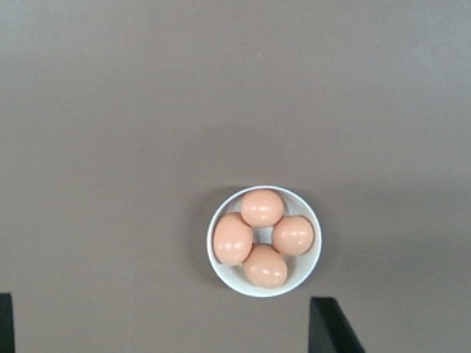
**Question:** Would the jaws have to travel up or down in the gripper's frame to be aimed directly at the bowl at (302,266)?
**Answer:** down

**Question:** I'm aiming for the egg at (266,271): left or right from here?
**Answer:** right

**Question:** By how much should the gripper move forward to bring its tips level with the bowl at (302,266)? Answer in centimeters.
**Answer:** around 35.3cm

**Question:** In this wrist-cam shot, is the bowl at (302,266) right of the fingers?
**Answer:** yes

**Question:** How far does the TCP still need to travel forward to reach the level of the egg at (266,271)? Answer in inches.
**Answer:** around 12.9in

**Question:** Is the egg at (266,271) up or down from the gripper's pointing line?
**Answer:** down

